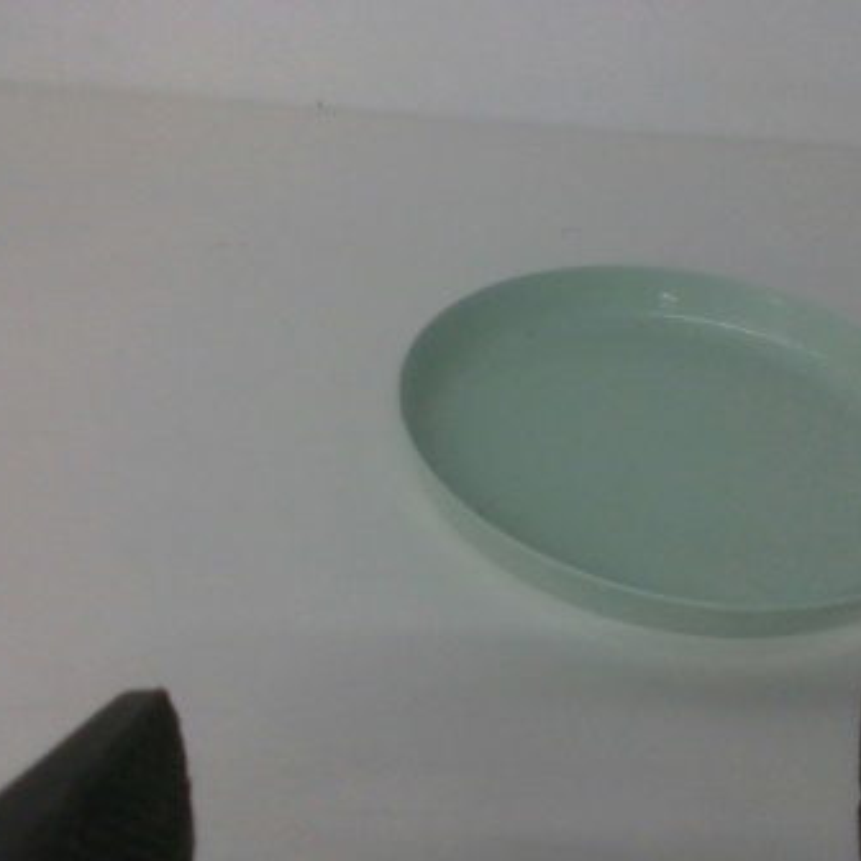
Input: Can you confirm the mint green bowl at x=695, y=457 lies to the right of the end effector?
(a) Yes
(b) No
Output: a
Input: Along the tool's pointing axis, how far past the tip is the mint green bowl?
(a) 25 cm
(b) 16 cm
Output: a
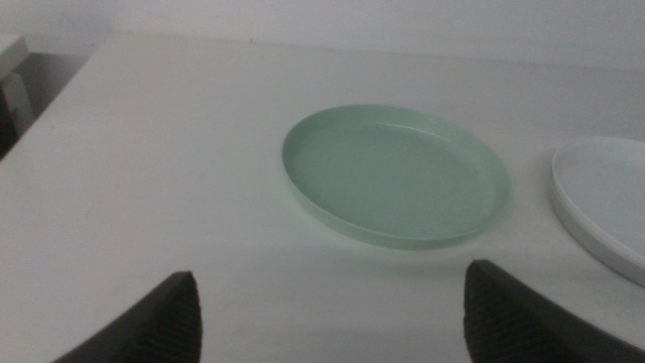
Input: Can you confirm the mint green bowl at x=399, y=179 lies to the right of the end effector?
(a) No
(b) Yes
Output: b
Input: Along the tool's pointing axis, how far past the tip is the mint green bowl?
(a) 48 cm
(b) 93 cm
(c) 13 cm
(d) 25 cm
Output: d
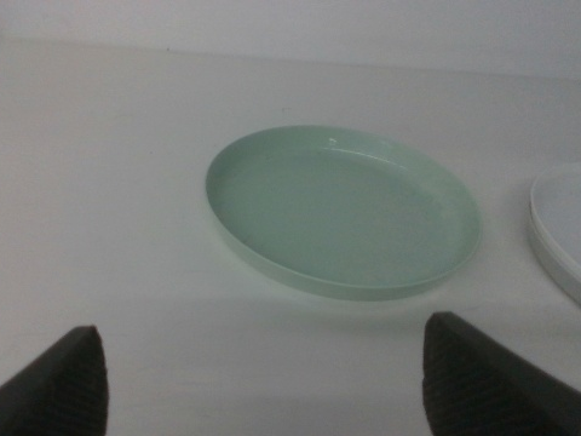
Input: Can you confirm the mint green bowl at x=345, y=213 lies to the right of the end effector?
(a) No
(b) Yes
Output: b
Input: Along the tool's pointing axis, how far past the tip is the mint green bowl?
(a) 42 cm
(b) 25 cm
Output: b
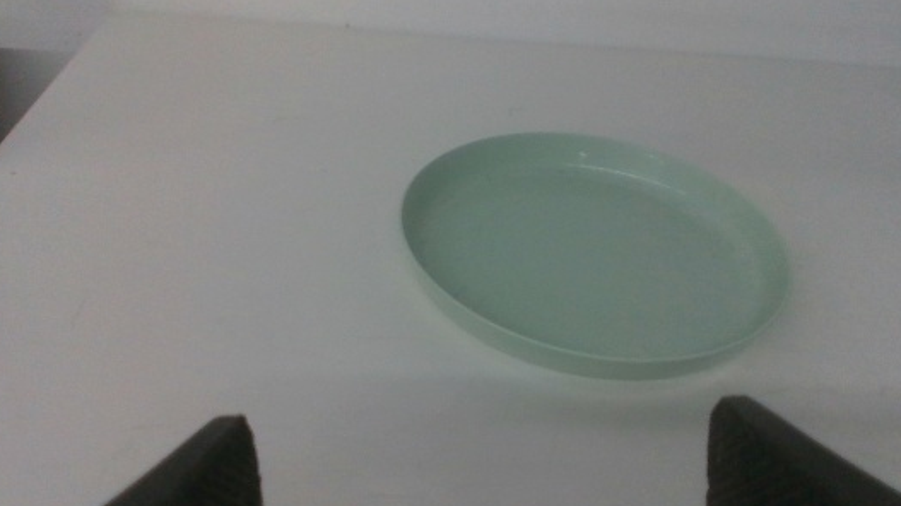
Input: Can you confirm the mint green bowl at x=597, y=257 lies to the right of the end effector?
(a) Yes
(b) No
Output: a
Input: Along the tool's pointing axis, how far past the tip is the mint green bowl?
(a) 25 cm
(b) 12 cm
(c) 6 cm
Output: a
